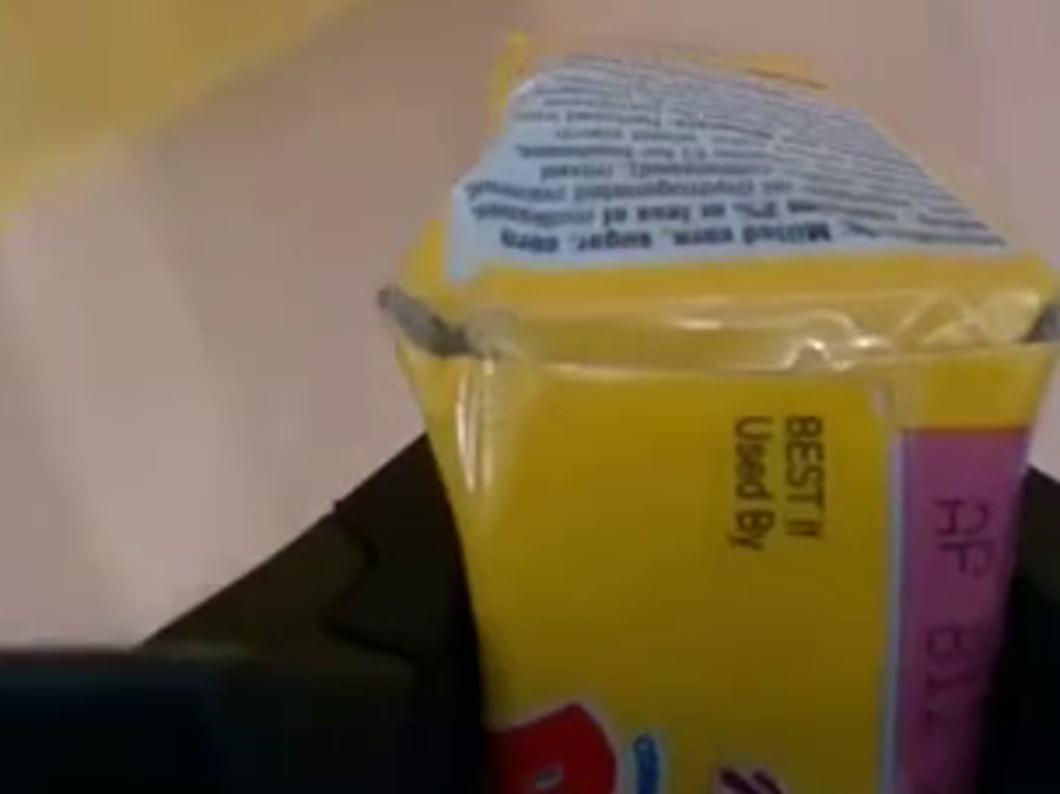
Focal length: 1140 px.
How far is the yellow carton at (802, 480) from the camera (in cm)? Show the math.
True size ≈ 3.4 cm
Edges: (431, 445), (1020, 502)
Size in the image = √((1020 − 431)² + (502 − 445)²) = 592 px
Depth = focal length × true size / size in the image = 1140 × 3.4 / 592 = 6.5 cm
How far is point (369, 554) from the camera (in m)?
0.07
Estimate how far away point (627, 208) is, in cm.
7.5
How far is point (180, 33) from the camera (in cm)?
25.7
